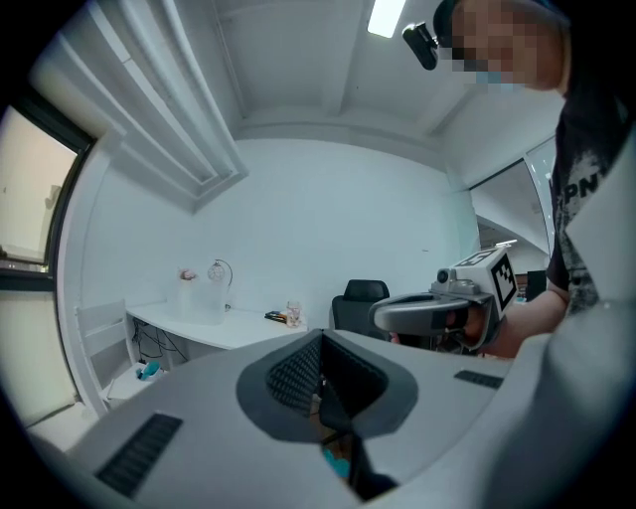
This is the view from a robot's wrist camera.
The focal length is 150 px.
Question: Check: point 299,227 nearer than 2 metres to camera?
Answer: Yes

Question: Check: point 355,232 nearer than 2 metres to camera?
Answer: Yes

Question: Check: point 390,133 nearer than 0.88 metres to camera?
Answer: No

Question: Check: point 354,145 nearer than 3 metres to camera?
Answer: Yes

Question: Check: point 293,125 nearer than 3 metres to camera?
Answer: Yes

